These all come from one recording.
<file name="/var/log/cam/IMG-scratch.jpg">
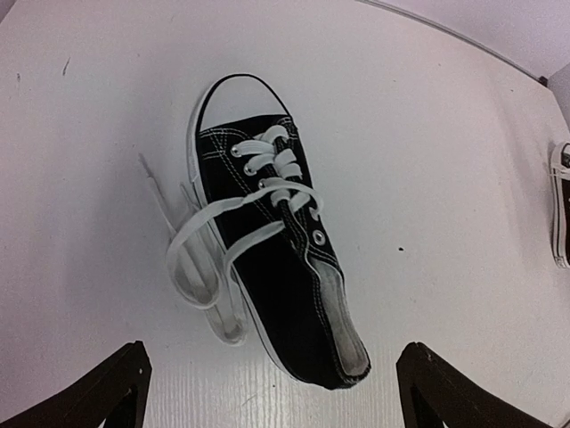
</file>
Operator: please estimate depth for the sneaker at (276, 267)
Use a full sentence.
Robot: Looking through the camera, the sneaker at (276, 267) is about 19.5 centimetres away.
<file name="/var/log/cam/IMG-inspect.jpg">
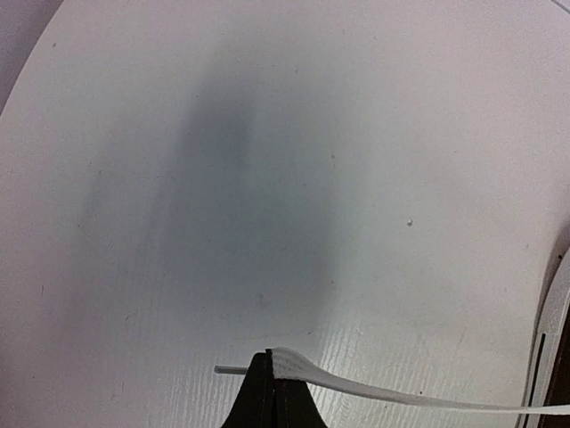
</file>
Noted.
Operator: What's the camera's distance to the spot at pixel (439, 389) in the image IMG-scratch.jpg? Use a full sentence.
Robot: The picture puts the spot at pixel (439, 389) in the image IMG-scratch.jpg at a depth of 6.7 centimetres.
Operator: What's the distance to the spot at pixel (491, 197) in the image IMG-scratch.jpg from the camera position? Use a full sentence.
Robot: From where the picture was taken, the spot at pixel (491, 197) in the image IMG-scratch.jpg is about 32.1 centimetres away.
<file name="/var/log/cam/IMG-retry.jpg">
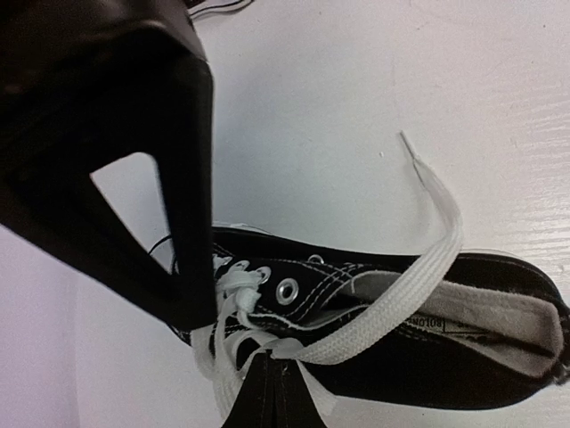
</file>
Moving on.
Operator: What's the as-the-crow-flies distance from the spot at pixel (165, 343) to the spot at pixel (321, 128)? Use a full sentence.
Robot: The spot at pixel (321, 128) lies at a distance from the spot at pixel (165, 343) of about 22.3 centimetres.
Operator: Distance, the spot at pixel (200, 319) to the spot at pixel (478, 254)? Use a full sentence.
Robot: The vector from the spot at pixel (200, 319) to the spot at pixel (478, 254) has a length of 10.1 centimetres.
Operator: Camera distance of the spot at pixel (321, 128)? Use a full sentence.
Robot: The estimated depth of the spot at pixel (321, 128) from the camera is 18.6 centimetres.
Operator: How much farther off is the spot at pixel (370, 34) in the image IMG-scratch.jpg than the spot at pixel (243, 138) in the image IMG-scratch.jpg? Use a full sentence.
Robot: The depth of the spot at pixel (370, 34) in the image IMG-scratch.jpg exceeds that of the spot at pixel (243, 138) in the image IMG-scratch.jpg by 14.1 centimetres.
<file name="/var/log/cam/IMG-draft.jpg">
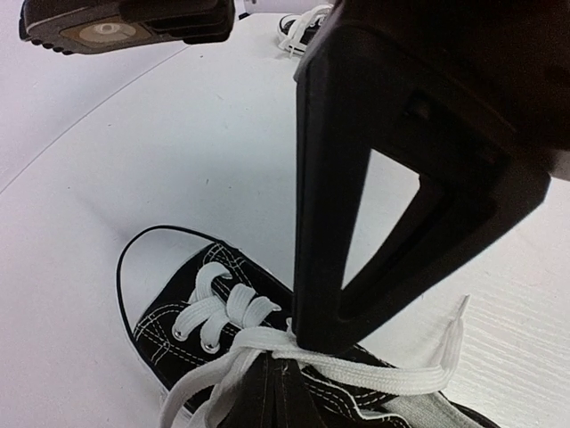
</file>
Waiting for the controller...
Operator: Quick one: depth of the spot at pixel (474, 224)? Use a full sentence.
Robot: The depth of the spot at pixel (474, 224) is 6.4 centimetres.
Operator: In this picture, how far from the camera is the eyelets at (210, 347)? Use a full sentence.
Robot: In this image, the depth of the eyelets at (210, 347) is roughly 12.8 centimetres.
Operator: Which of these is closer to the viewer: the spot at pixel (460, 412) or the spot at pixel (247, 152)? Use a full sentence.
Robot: Looking at the spot at pixel (460, 412) and the spot at pixel (247, 152), the camera sits closer to the spot at pixel (460, 412).
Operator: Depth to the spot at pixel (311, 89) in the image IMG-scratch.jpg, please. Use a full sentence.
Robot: From where the picture was taken, the spot at pixel (311, 89) in the image IMG-scratch.jpg is about 29.7 centimetres away.
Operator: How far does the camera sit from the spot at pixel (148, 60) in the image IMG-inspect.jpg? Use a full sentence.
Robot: Judging by eye, the spot at pixel (148, 60) in the image IMG-inspect.jpg is 19.2 centimetres from the camera.
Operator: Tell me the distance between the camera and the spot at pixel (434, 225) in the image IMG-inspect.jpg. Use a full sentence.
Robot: The spot at pixel (434, 225) in the image IMG-inspect.jpg sits 17.5 centimetres from the camera.
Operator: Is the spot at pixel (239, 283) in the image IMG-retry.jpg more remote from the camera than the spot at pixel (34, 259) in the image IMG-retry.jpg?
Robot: No
